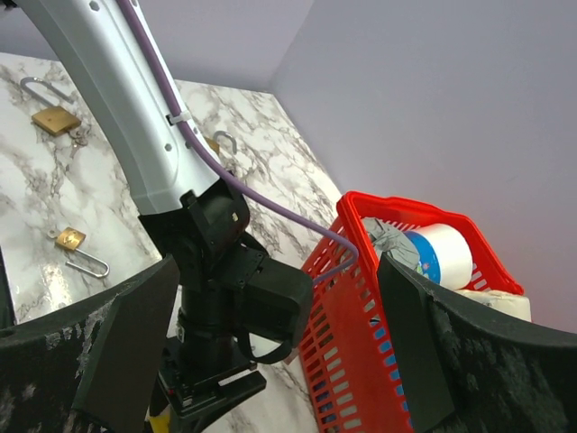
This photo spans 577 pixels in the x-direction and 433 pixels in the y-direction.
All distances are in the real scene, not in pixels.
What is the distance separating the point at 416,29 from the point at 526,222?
449 millimetres

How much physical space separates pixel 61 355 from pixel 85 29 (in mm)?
213

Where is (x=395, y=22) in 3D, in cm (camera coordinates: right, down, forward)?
(22.9, -43.0, 76.8)

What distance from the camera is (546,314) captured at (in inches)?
24.83

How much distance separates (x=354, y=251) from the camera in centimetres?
41.3

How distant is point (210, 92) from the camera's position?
2.946 feet

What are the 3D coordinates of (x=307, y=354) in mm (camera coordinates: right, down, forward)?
(26, 208, 539)

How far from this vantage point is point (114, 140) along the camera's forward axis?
0.826ft

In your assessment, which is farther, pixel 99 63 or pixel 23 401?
pixel 99 63

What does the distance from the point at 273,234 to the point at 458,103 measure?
1.478ft

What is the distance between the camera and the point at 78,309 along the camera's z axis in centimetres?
9.2

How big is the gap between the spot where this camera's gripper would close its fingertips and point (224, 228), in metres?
0.143

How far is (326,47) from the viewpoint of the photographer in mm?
910

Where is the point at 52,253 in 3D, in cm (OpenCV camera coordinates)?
(-31.7, 4.7, 46.6)

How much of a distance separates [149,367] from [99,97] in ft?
0.639

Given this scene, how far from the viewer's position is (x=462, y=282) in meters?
0.538

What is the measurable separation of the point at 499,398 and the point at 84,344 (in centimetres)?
8.9

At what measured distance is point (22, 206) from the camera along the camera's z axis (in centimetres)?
48.3

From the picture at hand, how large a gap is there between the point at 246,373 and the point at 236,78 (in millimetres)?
824

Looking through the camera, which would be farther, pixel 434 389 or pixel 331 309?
pixel 331 309

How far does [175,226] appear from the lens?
268 mm

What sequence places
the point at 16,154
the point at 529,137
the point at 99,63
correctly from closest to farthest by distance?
the point at 99,63, the point at 16,154, the point at 529,137

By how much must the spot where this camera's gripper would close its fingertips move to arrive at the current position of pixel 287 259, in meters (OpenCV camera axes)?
(-0.001, 0.059, 0.536)

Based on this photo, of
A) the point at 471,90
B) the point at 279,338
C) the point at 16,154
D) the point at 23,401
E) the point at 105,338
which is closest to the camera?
the point at 23,401

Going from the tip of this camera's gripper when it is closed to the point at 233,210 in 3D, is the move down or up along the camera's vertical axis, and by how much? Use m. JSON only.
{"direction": "up", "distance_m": 0.026}

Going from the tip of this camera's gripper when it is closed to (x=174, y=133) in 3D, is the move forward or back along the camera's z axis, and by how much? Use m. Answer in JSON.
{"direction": "forward", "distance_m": 0.105}
